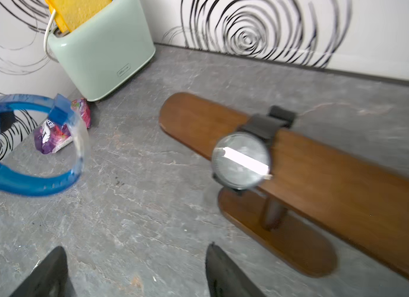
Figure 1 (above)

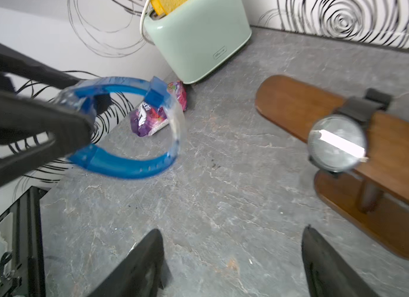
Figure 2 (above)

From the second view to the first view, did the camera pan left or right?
right
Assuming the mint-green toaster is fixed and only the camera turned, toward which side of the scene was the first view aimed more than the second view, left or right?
right
